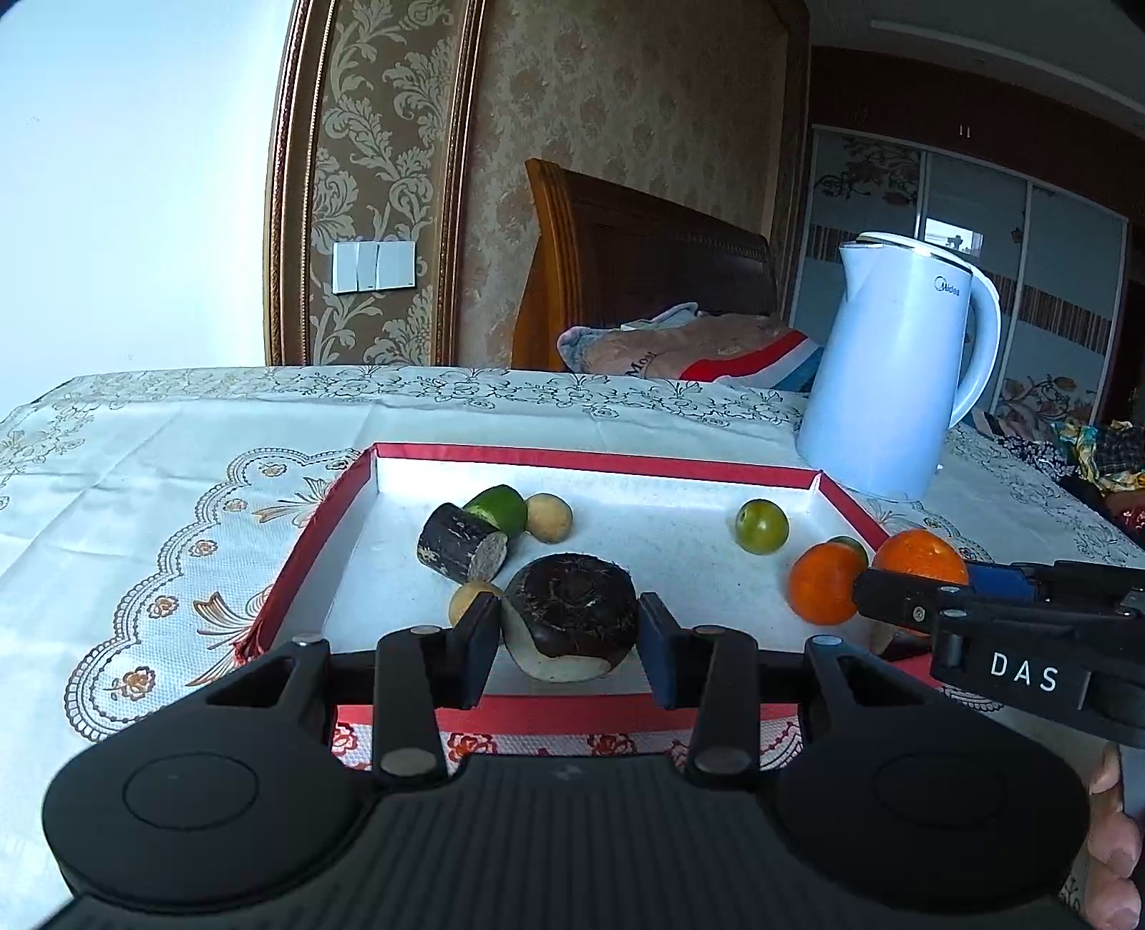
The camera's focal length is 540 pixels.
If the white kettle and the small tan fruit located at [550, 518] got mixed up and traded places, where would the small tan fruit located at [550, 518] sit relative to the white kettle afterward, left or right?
right
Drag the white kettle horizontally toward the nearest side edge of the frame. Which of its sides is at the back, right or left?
left
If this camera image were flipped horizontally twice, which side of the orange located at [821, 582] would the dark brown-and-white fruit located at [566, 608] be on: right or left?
left
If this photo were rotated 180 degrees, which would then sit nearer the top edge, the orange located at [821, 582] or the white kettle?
the orange
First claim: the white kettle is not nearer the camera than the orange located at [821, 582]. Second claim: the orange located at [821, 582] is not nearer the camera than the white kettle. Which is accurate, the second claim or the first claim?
the first claim
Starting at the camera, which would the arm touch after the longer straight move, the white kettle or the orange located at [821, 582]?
the white kettle
